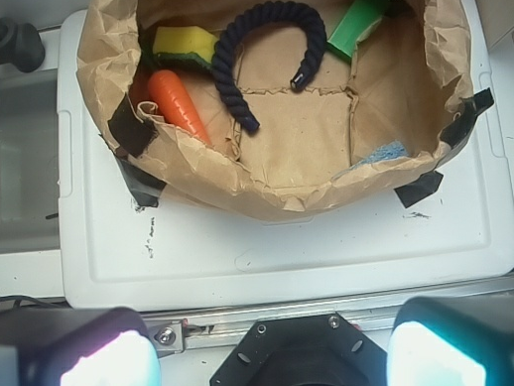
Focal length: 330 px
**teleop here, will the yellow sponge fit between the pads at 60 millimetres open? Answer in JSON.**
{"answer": true}

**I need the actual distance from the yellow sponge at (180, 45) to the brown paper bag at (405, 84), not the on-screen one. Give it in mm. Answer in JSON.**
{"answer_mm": 202}

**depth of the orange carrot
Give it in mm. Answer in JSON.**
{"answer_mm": 276}

